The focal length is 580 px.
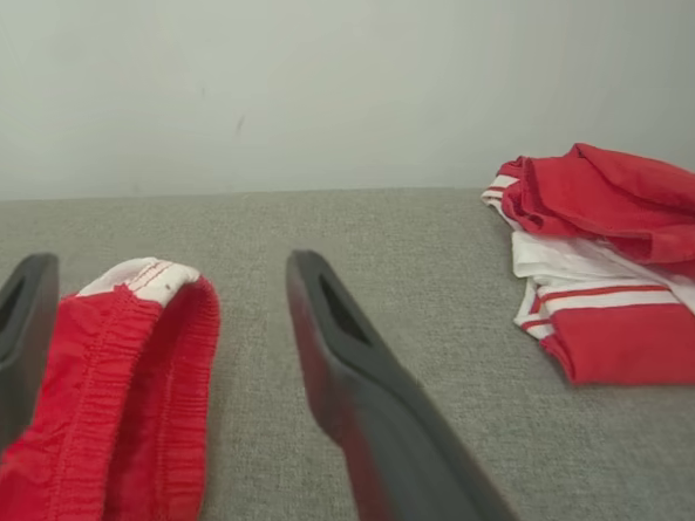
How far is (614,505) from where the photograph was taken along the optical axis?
22.0cm

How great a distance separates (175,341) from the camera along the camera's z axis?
0.197 m

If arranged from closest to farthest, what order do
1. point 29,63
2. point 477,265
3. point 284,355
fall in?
point 284,355, point 477,265, point 29,63

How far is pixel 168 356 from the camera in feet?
0.641

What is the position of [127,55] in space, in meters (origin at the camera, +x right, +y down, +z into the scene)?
(-0.194, -0.185, 0.480)

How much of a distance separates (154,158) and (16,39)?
0.171m

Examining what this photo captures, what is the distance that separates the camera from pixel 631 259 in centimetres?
29.7

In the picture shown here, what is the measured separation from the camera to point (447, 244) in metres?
0.346

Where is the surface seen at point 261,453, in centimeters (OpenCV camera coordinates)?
(-3.2, 7.2, 21.9)

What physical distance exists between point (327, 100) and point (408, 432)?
1.546ft

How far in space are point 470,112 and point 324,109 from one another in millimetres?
124

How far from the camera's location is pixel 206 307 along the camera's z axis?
202mm

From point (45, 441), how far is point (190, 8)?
0.408 meters

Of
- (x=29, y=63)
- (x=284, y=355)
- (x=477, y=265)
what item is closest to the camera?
(x=284, y=355)

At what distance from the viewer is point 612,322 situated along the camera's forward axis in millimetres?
265

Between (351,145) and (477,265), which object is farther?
(351,145)

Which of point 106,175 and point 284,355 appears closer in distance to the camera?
point 284,355

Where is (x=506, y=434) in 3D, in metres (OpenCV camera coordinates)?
(0.056, 0.063, 0.238)

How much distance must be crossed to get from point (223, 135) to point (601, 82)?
1.047 feet

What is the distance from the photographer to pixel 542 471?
8.95 inches

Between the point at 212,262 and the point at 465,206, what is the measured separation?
16.4 centimetres

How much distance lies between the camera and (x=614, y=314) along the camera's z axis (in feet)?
0.880
